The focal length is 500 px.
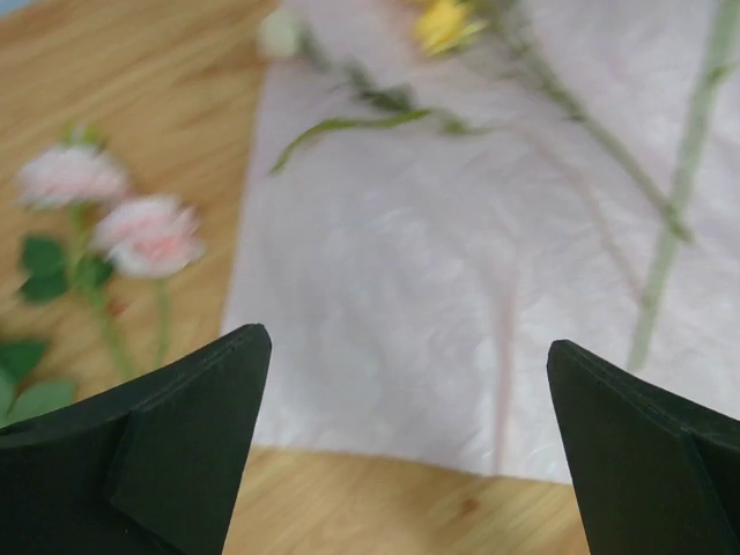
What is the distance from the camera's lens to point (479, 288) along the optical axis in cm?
43.9

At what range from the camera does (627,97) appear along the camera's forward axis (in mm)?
487

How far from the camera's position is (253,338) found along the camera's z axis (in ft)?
0.495

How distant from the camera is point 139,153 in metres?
0.451

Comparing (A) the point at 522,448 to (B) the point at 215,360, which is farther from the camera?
(A) the point at 522,448

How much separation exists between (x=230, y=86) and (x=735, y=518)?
486 mm

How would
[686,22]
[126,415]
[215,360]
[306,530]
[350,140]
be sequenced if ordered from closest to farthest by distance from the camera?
[126,415], [215,360], [306,530], [350,140], [686,22]

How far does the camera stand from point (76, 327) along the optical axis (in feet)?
1.388

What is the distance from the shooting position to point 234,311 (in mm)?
431

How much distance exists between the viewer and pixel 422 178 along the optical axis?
0.455 m

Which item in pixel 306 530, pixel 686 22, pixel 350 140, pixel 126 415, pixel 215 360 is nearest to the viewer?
pixel 126 415

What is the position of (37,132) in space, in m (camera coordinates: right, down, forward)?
(-0.286, -0.125, 0.448)

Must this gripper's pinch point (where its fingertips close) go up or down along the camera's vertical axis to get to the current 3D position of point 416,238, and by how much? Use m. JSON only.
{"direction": "up", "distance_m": 0.055}

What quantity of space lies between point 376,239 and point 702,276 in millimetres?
320

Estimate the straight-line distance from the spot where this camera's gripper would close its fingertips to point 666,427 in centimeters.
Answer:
8.1

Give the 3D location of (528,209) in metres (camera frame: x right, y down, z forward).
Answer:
(0.149, -0.063, 0.459)

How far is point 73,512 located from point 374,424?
367 millimetres

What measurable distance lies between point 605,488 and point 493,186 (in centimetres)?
38.5

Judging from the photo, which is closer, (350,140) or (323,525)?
(323,525)

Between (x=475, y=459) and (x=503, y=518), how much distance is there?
0.068 meters

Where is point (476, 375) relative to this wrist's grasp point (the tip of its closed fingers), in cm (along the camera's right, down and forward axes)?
(8.2, 6.4, 27.3)

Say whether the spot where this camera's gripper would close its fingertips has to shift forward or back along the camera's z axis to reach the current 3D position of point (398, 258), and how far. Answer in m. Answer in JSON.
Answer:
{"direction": "forward", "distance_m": 0.293}

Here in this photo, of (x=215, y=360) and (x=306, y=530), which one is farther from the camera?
(x=306, y=530)

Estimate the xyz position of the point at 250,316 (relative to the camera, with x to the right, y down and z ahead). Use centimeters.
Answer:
(-10.1, 3.3, 43.1)

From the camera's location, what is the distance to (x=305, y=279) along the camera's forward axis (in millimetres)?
437

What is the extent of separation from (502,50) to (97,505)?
0.515 m

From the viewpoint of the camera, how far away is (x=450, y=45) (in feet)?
1.559
